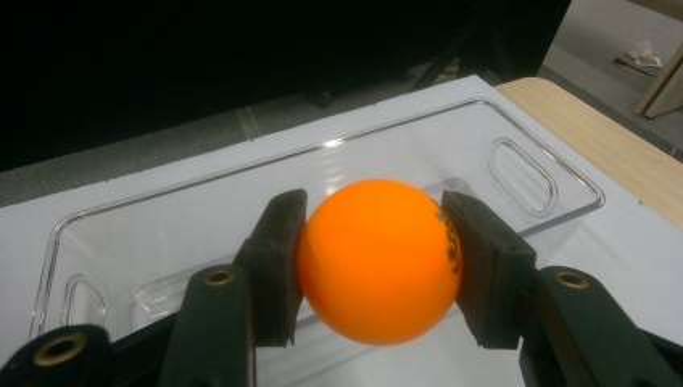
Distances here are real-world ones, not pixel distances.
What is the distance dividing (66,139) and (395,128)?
1215 millimetres

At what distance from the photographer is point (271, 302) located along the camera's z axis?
6.9cm

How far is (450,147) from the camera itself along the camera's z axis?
248mm

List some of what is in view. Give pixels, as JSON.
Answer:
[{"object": "orange ball", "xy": [376, 260]}, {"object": "clear plastic tray", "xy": [532, 173]}]

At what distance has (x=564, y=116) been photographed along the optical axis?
359 millimetres

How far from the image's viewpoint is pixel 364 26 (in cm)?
114.3

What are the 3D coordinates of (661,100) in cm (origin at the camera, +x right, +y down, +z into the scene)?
(121.4, -35.0, 131.9)

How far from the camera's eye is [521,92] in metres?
0.390

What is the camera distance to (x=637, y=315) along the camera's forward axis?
0.670ft

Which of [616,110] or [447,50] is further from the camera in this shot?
[616,110]

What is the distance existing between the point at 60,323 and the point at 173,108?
109.4 centimetres

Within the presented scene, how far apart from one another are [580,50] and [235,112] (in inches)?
67.64

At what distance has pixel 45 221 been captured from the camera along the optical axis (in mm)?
262

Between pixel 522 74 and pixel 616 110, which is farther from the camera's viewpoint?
pixel 616 110

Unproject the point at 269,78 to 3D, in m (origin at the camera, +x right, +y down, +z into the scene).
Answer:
(-0.237, -0.384, 1.169)

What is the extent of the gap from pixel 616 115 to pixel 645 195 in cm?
146.3

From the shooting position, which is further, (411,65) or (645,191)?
(411,65)

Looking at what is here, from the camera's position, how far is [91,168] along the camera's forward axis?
1.203 metres
